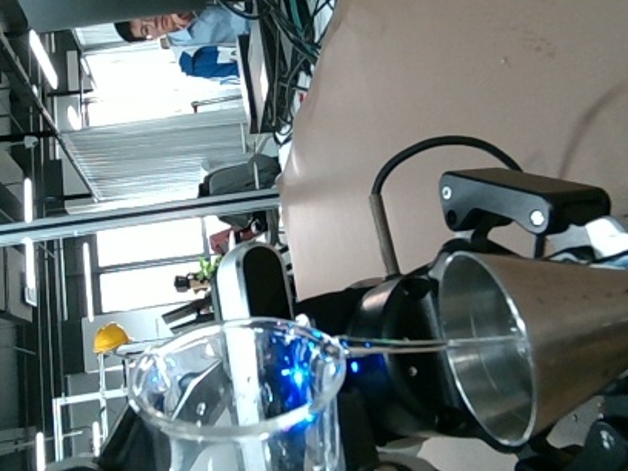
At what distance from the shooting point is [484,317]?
0.561 feet

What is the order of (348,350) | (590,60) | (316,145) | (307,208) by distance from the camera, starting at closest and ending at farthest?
1. (348,350)
2. (590,60)
3. (316,145)
4. (307,208)

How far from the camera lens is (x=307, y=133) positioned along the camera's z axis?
986 millimetres

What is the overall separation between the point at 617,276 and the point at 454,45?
31.6cm

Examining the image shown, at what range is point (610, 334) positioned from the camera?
0.14m

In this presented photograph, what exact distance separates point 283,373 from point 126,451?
0.162ft

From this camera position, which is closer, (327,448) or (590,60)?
(327,448)

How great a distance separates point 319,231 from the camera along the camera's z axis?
100.1 centimetres

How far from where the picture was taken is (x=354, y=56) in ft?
2.23

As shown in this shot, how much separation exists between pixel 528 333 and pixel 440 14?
1.206 ft

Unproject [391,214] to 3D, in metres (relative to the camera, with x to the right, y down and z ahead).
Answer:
(0.080, -0.022, 0.625)

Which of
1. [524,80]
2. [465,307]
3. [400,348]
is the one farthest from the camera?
[524,80]

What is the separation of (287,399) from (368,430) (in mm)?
34

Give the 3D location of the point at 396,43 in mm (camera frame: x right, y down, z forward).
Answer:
(76, -177, 544)

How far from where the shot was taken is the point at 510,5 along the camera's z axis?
0.36 meters

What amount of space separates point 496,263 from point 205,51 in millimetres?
2411

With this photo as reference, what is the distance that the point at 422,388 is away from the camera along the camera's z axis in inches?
10.04

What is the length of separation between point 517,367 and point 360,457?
5.9cm

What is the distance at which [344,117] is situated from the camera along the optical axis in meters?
0.76

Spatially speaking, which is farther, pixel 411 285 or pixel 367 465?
pixel 411 285

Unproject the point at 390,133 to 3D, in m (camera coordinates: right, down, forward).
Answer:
(0.076, -0.103, 0.597)

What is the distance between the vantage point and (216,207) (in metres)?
1.37
